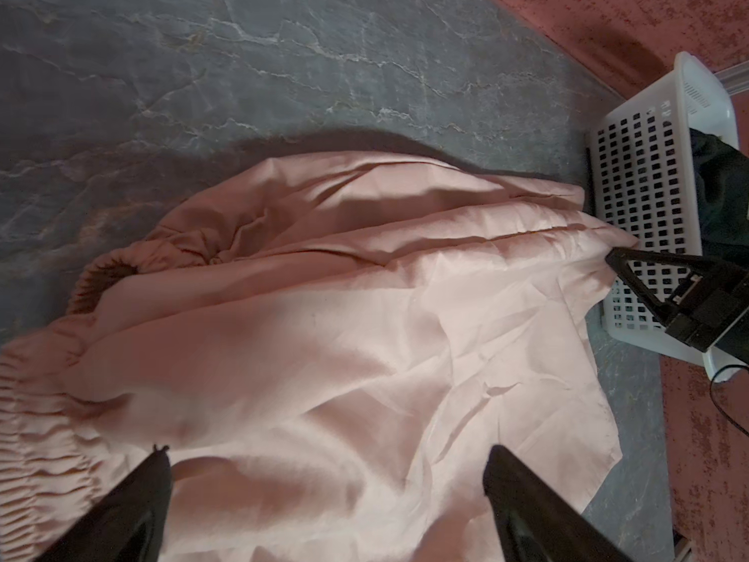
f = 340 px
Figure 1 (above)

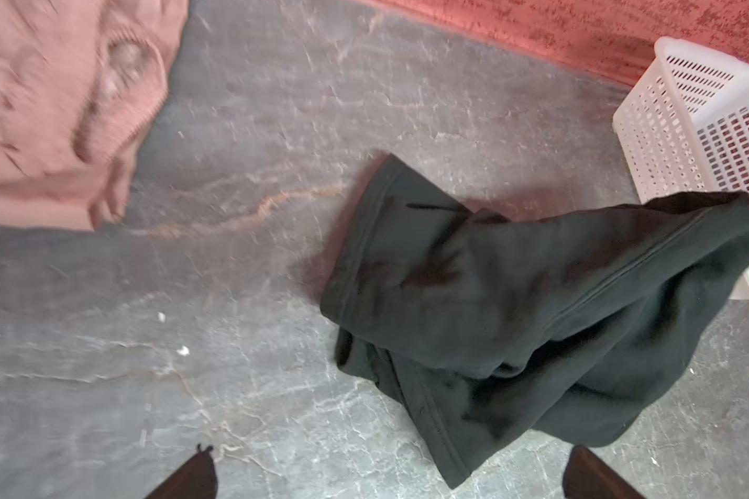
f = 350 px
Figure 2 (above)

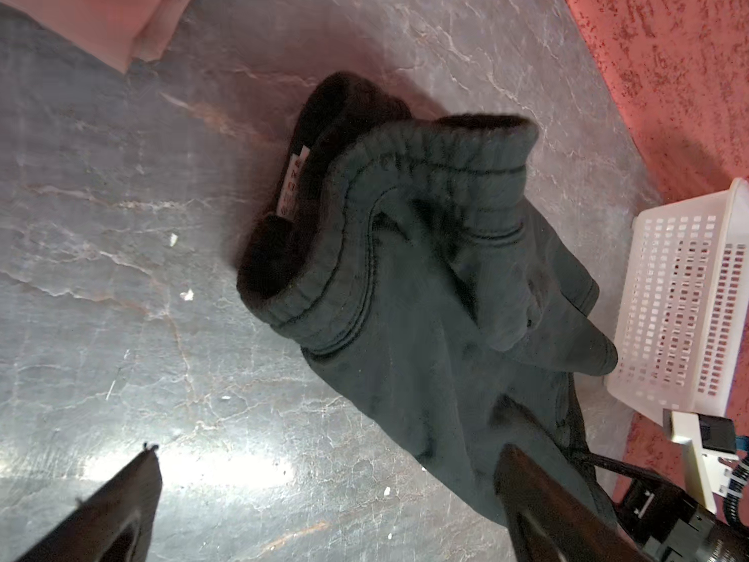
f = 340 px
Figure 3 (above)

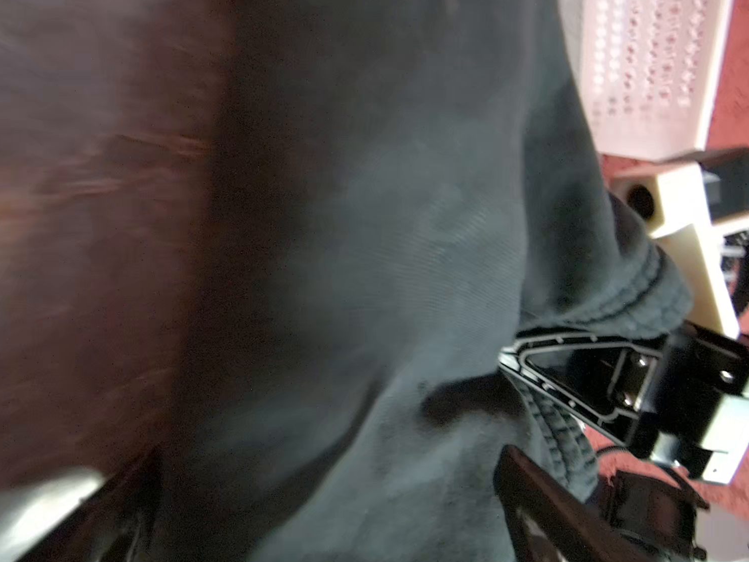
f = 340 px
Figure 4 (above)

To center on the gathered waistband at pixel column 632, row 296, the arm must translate right.
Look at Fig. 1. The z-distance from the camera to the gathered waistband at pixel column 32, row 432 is 5.4 inches.
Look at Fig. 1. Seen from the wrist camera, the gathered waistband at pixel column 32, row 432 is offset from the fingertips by 4.7 inches left.
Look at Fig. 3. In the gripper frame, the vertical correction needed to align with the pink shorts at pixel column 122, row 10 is 4.5 inches up.
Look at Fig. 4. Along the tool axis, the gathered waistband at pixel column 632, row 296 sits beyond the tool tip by 2.3 inches.
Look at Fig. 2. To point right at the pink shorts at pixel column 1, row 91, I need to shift 9.9 inches left and 3.2 inches up.
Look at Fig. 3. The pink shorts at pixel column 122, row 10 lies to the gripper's left.
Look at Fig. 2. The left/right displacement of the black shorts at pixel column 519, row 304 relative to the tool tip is 4.1 inches right.
